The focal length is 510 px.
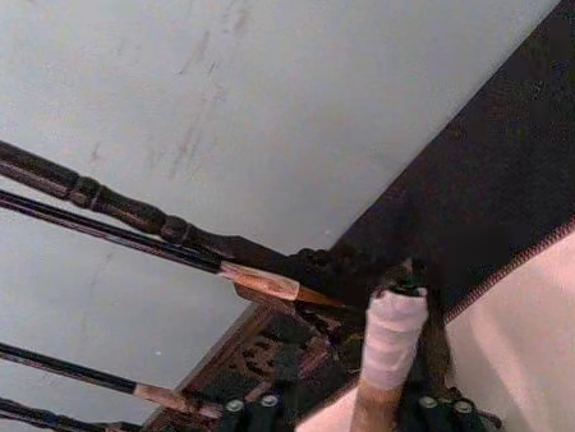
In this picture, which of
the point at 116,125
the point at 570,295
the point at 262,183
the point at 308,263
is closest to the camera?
the point at 570,295

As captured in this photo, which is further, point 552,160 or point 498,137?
point 498,137

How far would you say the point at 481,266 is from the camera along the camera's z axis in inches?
11.01

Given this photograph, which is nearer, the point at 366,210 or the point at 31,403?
the point at 366,210

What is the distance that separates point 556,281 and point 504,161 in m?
0.094

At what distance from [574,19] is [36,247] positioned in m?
0.487

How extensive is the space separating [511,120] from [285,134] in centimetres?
16.7

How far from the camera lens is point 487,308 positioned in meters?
0.258

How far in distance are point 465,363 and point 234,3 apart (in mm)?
257

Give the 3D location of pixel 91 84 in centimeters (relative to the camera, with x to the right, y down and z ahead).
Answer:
(-14.1, -9.5, 37.0)

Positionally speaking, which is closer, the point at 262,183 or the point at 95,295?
the point at 262,183

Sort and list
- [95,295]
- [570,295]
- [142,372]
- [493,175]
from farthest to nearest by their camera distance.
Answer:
[142,372] > [95,295] > [493,175] > [570,295]

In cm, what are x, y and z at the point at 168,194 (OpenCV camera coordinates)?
(-10.3, -1.9, 44.4)

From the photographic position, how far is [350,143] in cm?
39.5

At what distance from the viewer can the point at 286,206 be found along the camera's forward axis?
446 mm

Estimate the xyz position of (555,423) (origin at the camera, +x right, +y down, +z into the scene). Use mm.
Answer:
(111, 86, 202)

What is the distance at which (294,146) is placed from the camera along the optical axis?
400mm

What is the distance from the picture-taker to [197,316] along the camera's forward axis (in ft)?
1.879

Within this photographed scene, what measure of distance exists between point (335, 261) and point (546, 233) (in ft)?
0.359

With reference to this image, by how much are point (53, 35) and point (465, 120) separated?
0.947ft

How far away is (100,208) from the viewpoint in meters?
0.221

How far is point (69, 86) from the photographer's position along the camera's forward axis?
37.2 cm

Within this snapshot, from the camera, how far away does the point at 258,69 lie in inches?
13.93
